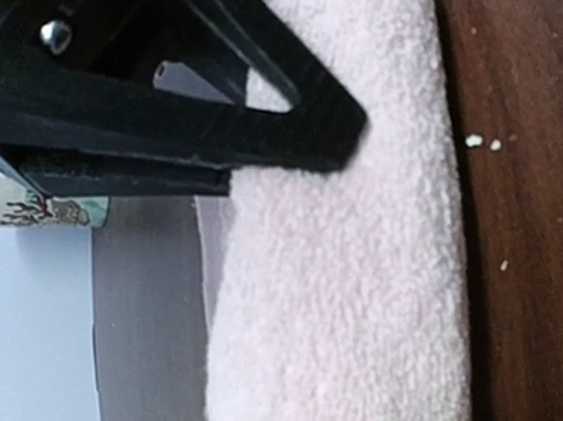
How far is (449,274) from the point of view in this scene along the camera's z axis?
95 millimetres

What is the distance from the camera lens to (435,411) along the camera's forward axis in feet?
0.281

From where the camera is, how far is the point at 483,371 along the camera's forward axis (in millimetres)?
111

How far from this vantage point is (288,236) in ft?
0.319

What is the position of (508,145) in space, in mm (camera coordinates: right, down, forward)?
(53, -15, 110)

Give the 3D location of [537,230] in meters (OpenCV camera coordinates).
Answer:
(0.056, 0.004, 0.102)

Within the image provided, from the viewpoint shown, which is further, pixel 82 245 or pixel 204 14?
pixel 82 245

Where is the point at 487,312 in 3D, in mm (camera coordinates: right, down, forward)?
(48, 24, 112)

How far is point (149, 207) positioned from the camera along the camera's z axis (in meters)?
0.380

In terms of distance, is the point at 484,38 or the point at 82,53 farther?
the point at 484,38

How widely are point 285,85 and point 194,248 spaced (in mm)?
198

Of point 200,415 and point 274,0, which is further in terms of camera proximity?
point 200,415

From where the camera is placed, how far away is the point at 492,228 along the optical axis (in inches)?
4.45

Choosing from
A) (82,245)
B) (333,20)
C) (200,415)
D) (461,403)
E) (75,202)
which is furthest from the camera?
(82,245)

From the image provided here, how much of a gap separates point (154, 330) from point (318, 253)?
0.283 metres

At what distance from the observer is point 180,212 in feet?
1.024

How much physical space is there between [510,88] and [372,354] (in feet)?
0.230

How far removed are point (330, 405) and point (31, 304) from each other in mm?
585

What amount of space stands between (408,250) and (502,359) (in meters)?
0.040

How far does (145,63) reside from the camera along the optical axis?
0.128 m

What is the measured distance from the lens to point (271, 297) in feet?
0.307

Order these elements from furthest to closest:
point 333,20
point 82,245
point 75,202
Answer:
point 82,245
point 75,202
point 333,20
